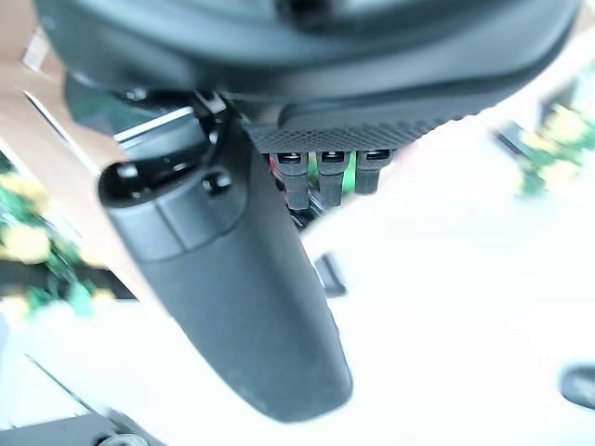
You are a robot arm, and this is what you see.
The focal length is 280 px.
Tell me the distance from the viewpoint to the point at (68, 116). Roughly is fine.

28 cm.

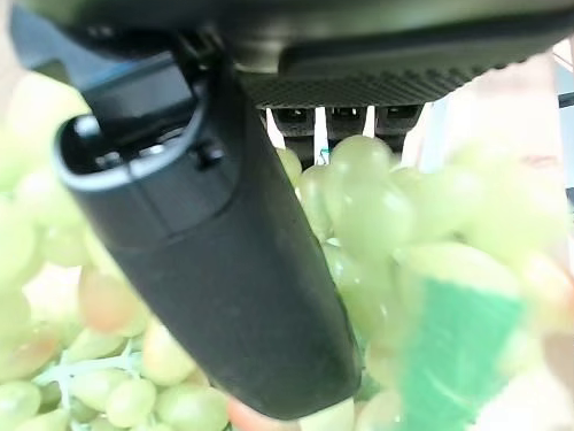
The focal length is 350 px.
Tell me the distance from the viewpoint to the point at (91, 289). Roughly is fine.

13 cm.

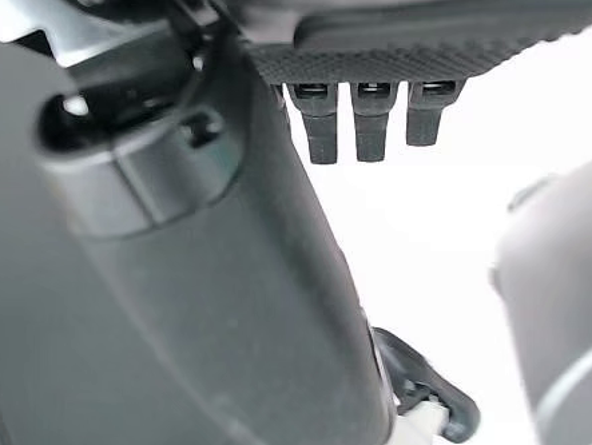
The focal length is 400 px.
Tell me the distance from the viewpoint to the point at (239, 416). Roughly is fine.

8 cm.

